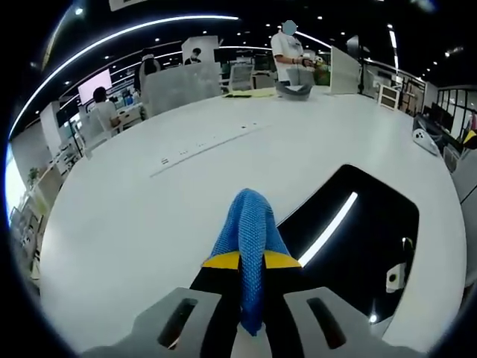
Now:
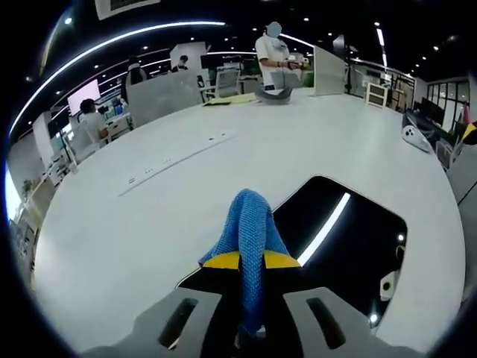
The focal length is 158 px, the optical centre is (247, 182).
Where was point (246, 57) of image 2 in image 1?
[258, 52]
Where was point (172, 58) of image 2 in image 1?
[184, 51]
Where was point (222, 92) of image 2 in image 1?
[235, 86]
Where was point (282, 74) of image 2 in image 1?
[297, 71]
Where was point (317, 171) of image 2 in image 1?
[345, 161]
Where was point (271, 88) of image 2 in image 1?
[287, 84]
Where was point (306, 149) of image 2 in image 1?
[333, 142]
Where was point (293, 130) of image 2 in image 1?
[318, 125]
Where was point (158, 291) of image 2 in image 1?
hidden
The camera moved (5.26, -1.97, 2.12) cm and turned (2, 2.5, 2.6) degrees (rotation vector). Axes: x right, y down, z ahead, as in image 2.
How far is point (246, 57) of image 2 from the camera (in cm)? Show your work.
Match in image 1: (258, 52)
Lens distortion: too large to triangulate
Estimated depth ≈ 475.0 cm
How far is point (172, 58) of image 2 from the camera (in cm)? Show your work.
Match in image 1: (184, 51)
Lens distortion: too large to triangulate
Estimated depth ≈ 400.9 cm
